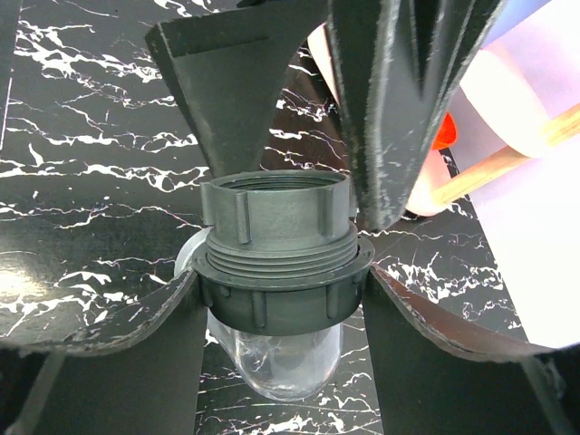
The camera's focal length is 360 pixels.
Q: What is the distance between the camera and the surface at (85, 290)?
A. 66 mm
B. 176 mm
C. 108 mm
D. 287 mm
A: D
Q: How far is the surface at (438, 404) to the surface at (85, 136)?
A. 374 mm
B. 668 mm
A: A
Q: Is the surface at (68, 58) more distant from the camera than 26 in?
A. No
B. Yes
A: A
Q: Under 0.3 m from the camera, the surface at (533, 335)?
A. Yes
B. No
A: B
